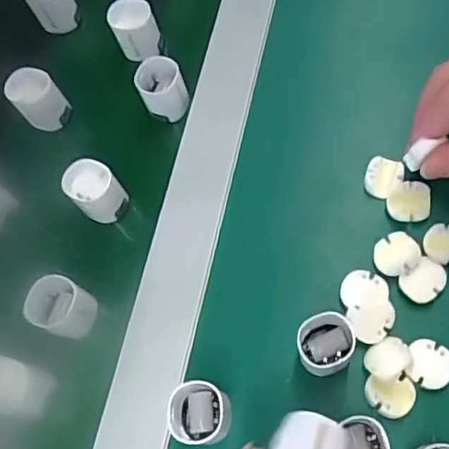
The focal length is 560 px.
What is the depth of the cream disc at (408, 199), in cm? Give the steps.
Edges: (385, 201), (430, 201)
Real span ≈ 2.8 cm
Span in the image = 430 - 385 = 45 px
Distance from the camera = focal length * real span / span in the image = 560 * 2.8 / 45 = 34.8 cm
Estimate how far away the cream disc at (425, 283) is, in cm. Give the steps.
Edges: (406, 297), (441, 265)
Real span ≈ 2.8 cm
Span in the image = sqrt((441 - 406)^2 + (297 - 265)^2) = 47 px
Distance from the camera = focal length * real span / span in the image = 560 * 2.8 / 47 = 33.4 cm
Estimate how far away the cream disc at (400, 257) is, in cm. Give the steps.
Edges: (373, 254), (421, 254)
Real span ≈ 2.9 cm
Span in the image = 421 - 373 = 48 px
Distance from the camera = focal length * real span / span in the image = 560 * 2.9 / 48 = 33.8 cm
